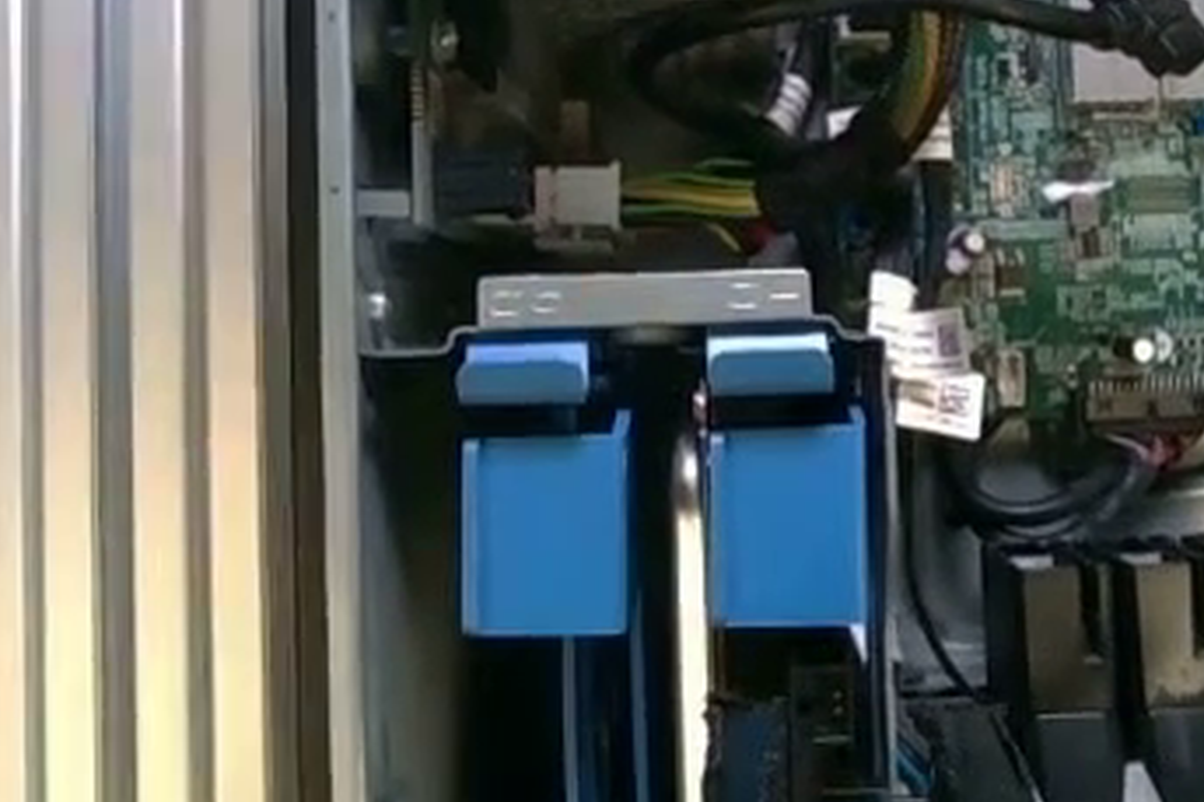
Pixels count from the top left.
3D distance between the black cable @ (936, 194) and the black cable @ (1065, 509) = 84mm
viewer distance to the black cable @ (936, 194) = 276mm
